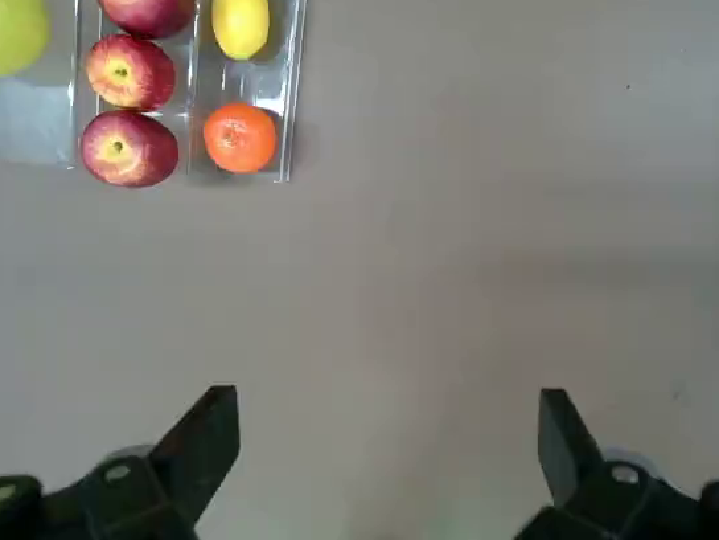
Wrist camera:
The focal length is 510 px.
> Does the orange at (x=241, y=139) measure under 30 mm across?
nope
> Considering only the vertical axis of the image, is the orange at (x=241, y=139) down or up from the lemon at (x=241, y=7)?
down
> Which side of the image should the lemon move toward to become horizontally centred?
right
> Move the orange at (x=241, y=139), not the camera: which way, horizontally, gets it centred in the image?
right
